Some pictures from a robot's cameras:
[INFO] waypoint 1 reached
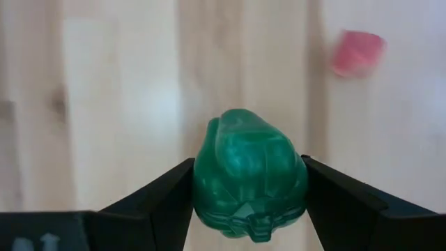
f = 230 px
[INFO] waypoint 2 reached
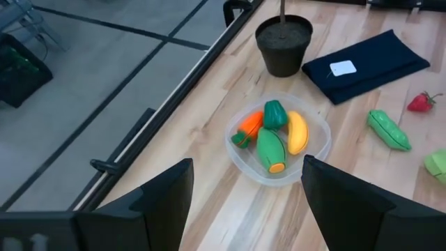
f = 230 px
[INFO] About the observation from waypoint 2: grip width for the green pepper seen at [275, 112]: 1.7 in
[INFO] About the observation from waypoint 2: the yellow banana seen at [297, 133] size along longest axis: 3.2 in
